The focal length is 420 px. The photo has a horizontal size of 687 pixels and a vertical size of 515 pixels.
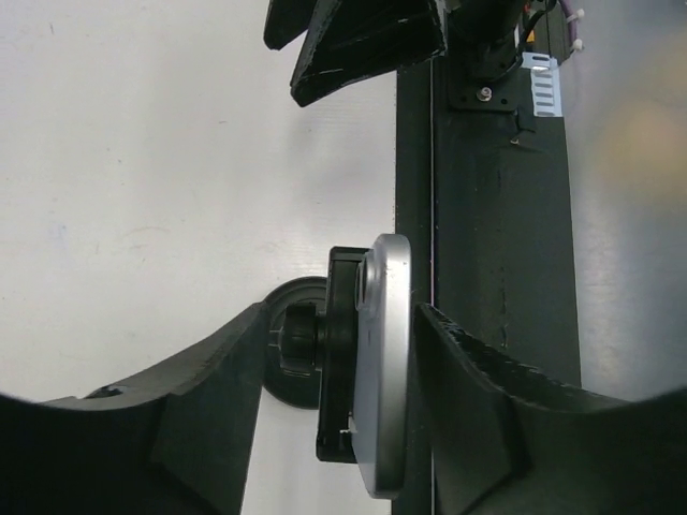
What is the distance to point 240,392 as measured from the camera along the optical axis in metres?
0.109

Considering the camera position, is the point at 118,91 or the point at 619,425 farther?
the point at 118,91

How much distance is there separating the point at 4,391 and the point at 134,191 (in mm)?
197

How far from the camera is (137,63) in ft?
1.342

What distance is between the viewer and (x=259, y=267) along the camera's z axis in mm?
377

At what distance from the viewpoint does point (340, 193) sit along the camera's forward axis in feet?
1.296

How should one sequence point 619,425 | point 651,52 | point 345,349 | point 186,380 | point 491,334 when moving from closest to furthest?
point 619,425 < point 186,380 < point 345,349 < point 491,334 < point 651,52

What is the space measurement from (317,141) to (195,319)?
199 mm

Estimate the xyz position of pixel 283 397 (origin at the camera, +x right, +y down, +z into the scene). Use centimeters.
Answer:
(-5.2, 11.1, 35.0)

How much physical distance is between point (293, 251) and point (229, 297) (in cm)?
7.0

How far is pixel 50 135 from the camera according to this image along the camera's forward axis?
0.390 meters

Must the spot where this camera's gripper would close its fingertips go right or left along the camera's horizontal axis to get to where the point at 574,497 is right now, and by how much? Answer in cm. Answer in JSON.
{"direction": "right", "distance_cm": 3.0}

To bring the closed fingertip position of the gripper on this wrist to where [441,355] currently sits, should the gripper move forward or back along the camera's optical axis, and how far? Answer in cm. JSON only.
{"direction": "back", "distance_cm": 4.3}

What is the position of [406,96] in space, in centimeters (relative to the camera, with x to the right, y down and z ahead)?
(6.0, -16.8, 42.0)

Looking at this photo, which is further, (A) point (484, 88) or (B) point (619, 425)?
(A) point (484, 88)

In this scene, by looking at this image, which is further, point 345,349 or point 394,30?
point 394,30

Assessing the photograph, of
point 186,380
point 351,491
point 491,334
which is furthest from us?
point 491,334

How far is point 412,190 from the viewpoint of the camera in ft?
1.319

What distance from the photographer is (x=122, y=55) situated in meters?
0.410

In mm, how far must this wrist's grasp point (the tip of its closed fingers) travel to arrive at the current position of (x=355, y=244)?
239

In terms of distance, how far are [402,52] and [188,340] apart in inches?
11.11

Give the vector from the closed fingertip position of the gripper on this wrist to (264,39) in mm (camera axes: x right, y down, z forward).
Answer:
(-47, -151, 98)

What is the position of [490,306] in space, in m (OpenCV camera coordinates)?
(0.129, 0.038, 0.377)

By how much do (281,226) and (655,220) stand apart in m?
0.359

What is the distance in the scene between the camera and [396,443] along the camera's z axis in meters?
0.103

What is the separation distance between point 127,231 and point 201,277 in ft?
0.263

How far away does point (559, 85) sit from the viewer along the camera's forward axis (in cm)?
42.6
